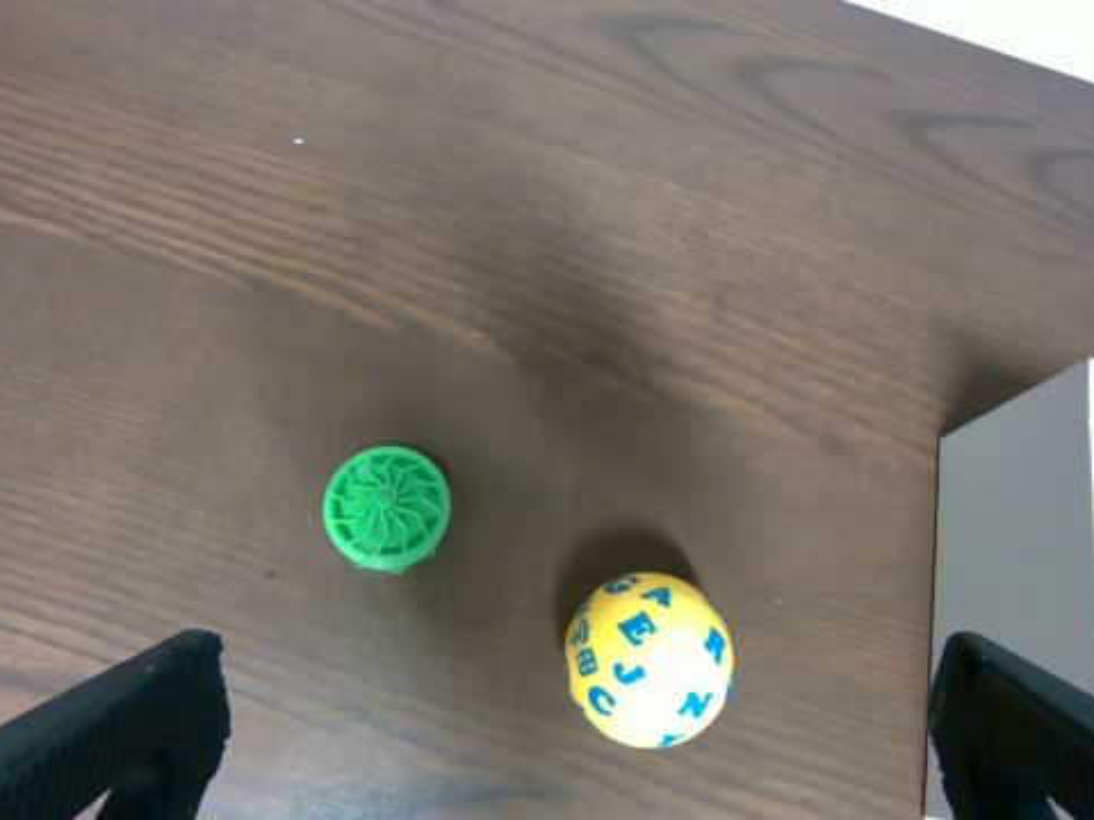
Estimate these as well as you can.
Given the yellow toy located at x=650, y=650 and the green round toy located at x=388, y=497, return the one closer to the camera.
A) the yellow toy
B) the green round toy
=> A) the yellow toy
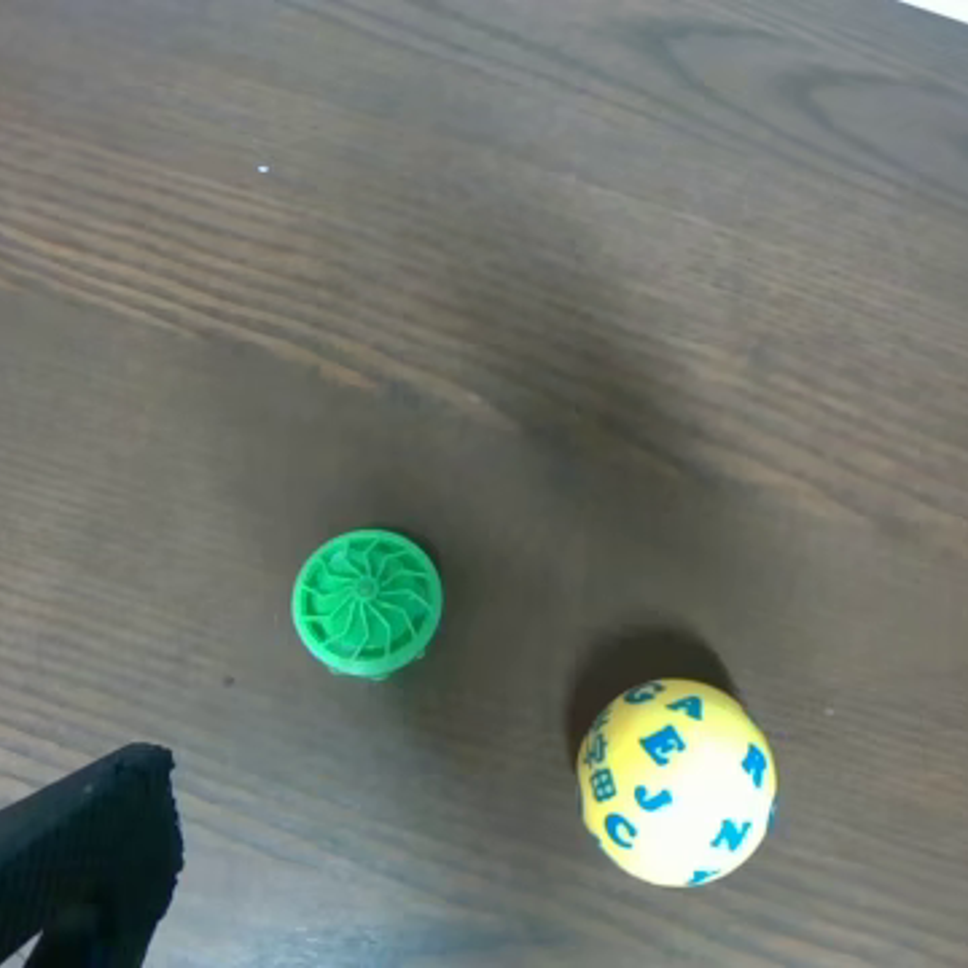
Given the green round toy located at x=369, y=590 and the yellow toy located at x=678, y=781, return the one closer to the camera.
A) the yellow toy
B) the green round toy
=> A) the yellow toy
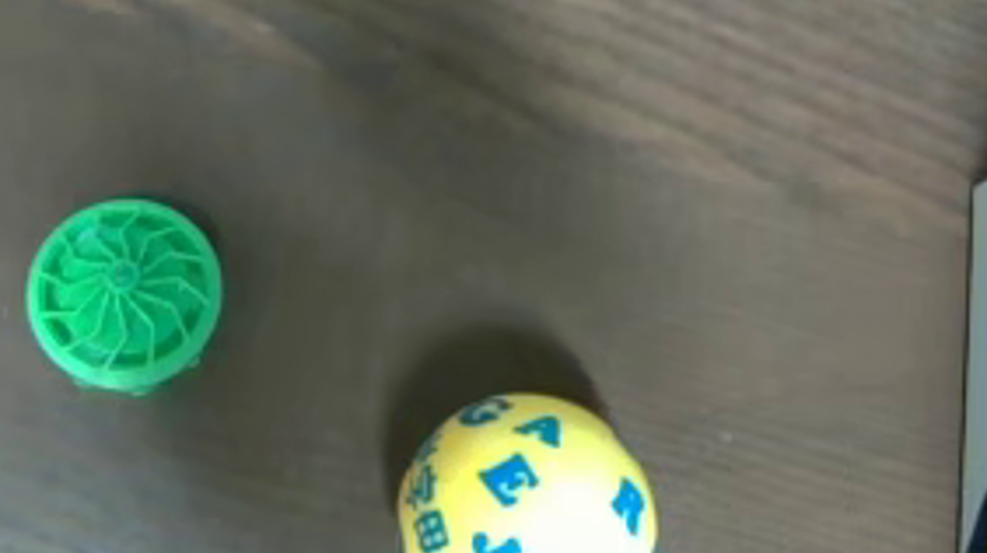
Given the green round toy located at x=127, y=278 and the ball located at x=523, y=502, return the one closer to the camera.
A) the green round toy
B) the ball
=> B) the ball
